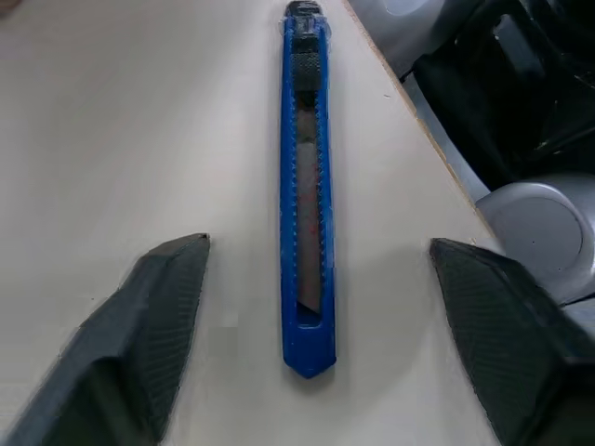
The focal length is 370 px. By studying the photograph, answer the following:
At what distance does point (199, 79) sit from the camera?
0.119 metres

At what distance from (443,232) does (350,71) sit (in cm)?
5.9

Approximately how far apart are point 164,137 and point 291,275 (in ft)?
0.192

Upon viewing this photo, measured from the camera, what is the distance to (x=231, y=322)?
0.095 metres

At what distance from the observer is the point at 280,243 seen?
9.8cm

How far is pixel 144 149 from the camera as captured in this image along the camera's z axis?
11.1cm

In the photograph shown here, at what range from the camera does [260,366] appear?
0.091m

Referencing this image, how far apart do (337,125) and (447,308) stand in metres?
0.061

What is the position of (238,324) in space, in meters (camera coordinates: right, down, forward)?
(-0.015, 0.026, 0.095)

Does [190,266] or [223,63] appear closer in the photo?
[190,266]

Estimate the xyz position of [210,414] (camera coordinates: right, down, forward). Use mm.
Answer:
(-21, 46, 87)

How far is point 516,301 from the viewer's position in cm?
6.5

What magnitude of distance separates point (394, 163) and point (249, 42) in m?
0.065

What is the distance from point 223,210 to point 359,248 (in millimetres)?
40

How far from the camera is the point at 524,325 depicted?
6.2 cm

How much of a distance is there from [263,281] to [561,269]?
24.1cm

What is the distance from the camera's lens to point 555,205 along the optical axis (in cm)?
24.3

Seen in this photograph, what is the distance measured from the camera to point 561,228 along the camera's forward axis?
242 mm

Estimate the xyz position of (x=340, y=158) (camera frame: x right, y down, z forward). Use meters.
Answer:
(0.013, -0.019, 0.108)
